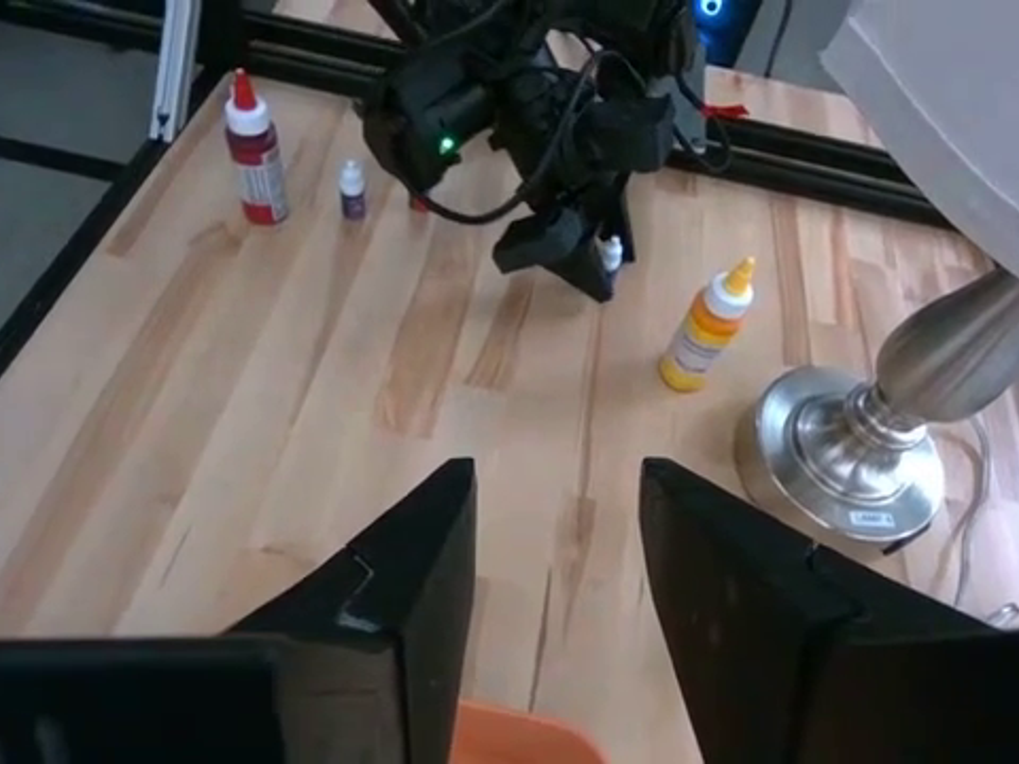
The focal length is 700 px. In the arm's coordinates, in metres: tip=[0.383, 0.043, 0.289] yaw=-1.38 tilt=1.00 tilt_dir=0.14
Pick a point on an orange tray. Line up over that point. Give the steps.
Orange tray: at (493, 733)
Spot straight below the gripper: below the picture
Error right in the picture ≈ 0.003 m
Error up in the picture ≈ 0.006 m
Picture right, in the arm's axes = (cos(yaw), sin(yaw)) = (cos(-1.38), sin(-1.38)) = (0.190, -0.982)
Picture up, in the arm's axes = (-sin(yaw), cos(yaw)) = (0.982, 0.190)
Move = error right * picture right + error up * picture up = 0.003 * (0.190, -0.982) + 0.006 * (0.982, 0.190) = (0.006, -0.002) m
Target = tip + move = (0.383, 0.043) + (0.006, -0.002) = (0.389, 0.041) m
Distance to move = sqrt(0.006^2 + (-0.002)^2) = 0.006 m
Lined up before moving (within 0.02 m)? 0.006 < 0.02, so yes
